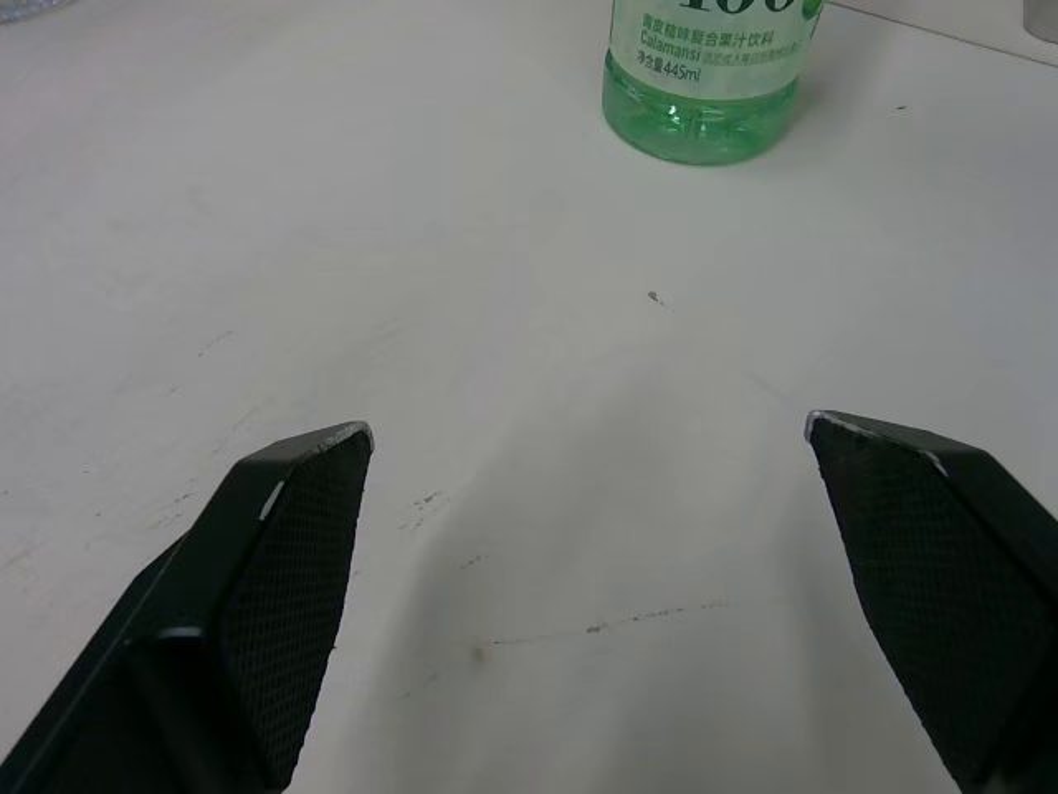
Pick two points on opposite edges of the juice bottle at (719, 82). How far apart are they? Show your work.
True span ≈ 6.0 cm
Edges: (602, 82), (797, 82)
Span in the image = 797 - 602 = 195 px
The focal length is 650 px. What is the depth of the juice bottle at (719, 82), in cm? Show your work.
Depth = focal length · true span / span in the image = 650 · 6.0 / 195 = 20.0 cm
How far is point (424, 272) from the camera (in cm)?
17.2
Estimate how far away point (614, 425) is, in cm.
14.6
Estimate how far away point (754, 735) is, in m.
0.11
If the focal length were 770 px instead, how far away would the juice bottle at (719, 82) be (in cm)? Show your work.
Depth = focal length · true span / span in the image = 770 · 6.0 / 195 = 23.7 cm
